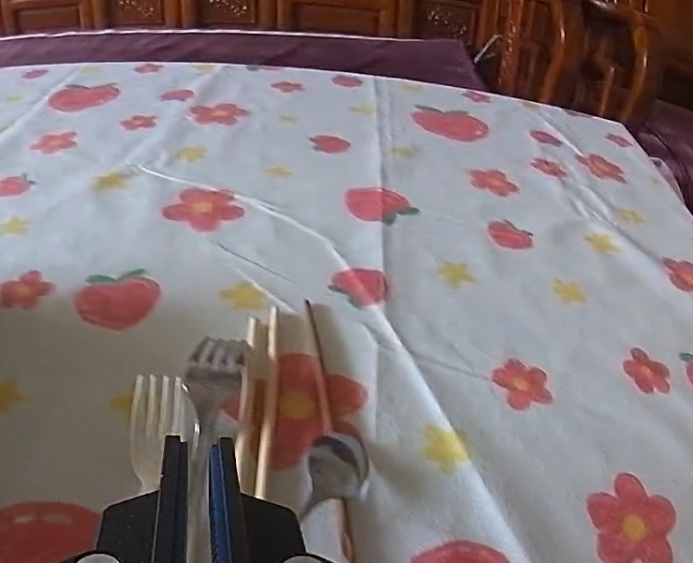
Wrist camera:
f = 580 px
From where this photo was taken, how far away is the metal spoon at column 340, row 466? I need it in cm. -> approximately 24.6 centimeters
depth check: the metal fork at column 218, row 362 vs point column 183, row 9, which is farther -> point column 183, row 9
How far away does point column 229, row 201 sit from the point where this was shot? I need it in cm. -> approximately 40.2 centimeters
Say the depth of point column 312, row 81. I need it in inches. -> approximately 24.3 inches
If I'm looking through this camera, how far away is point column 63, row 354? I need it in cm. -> approximately 27.3 centimeters
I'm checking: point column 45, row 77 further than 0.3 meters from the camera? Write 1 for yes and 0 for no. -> 1
